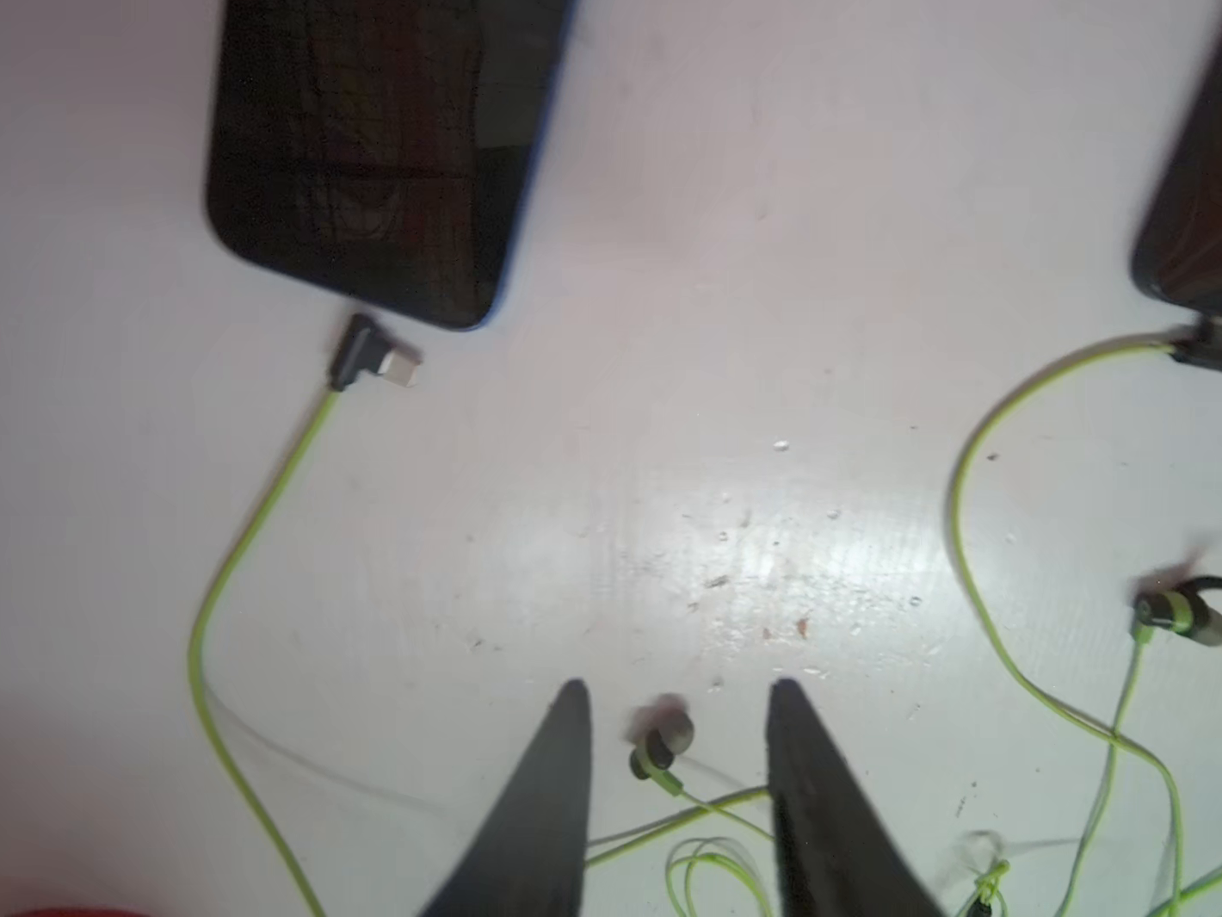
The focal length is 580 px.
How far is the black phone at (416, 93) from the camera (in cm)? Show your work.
Actual size ≈ 7.1 cm
Opposite edges: (218, 72), (546, 108)
Size in pixels = √((546 − 218)² + (108 − 72)²) = 330 px
Distance = focal length × actual size / size in pixels = 580 × 7.1 / 330 = 12.5 cm
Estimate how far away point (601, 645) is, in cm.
19.0
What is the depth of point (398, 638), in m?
0.182
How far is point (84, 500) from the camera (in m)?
0.160
